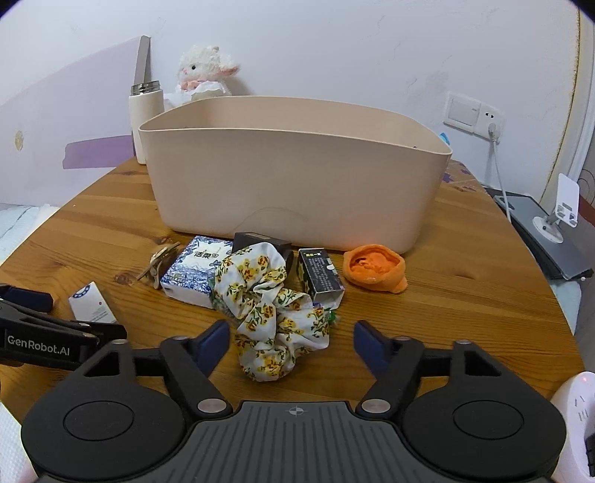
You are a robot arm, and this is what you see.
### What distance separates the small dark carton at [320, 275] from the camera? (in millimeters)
212 mm

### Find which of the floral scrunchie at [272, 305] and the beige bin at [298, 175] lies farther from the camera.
The beige bin

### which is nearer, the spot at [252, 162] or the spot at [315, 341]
The spot at [315, 341]

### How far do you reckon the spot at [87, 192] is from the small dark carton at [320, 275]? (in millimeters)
418 mm

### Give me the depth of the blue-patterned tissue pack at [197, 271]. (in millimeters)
207 mm

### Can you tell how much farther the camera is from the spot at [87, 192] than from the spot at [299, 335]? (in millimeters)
198 mm

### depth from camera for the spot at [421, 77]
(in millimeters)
490 mm

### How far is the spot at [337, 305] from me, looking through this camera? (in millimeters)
215 mm

